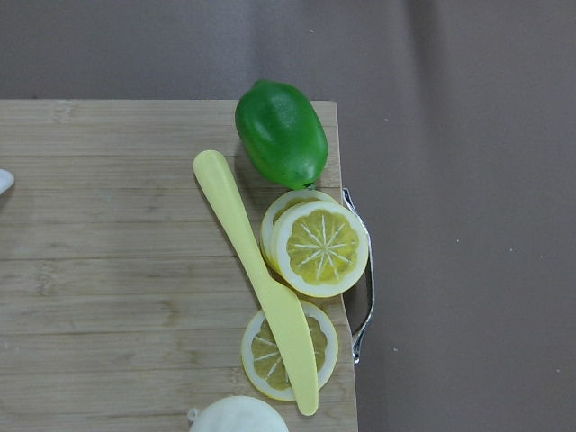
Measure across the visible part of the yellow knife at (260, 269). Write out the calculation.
Actual size ≈ 16.9 cm
Edges: (208, 150), (318, 398)
Size in the image = √((318 - 208)² + (398 - 150)²) = 271 px
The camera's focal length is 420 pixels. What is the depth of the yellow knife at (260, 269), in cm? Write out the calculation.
Distance from the camera = focal length · actual size / size in the image = 420 · 16.9 / 271 = 26.2 cm
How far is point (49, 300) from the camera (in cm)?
25.6
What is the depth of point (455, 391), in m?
0.274
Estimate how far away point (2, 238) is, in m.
0.261
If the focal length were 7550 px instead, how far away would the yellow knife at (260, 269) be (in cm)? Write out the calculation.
Distance from the camera = focal length · actual size / size in the image = 7550 · 16.9 / 271 = 470.8 cm
